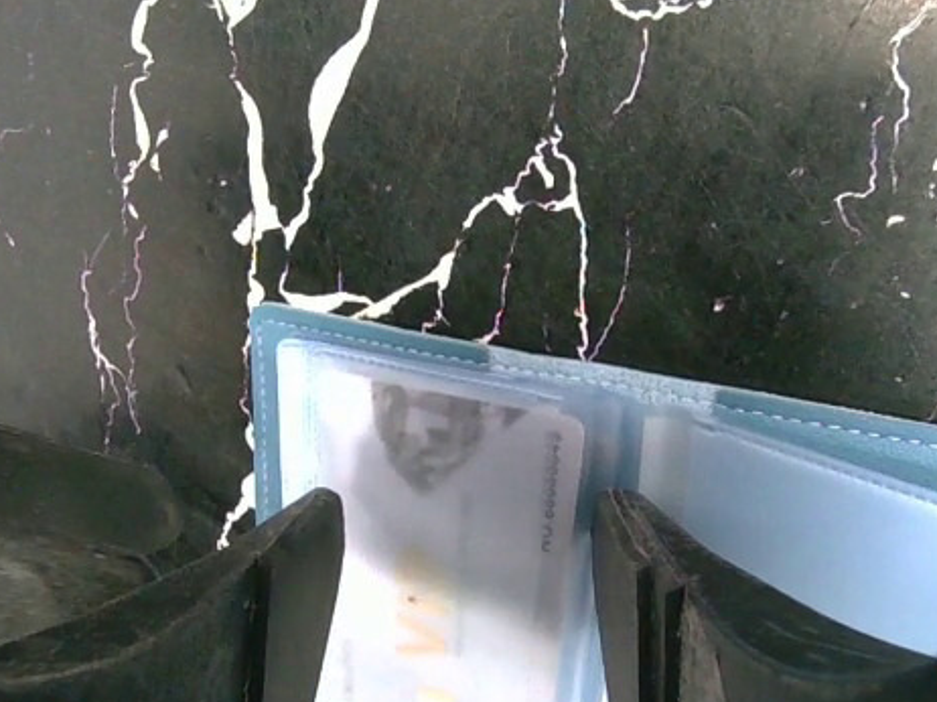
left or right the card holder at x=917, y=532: right
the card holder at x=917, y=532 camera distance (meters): 0.127
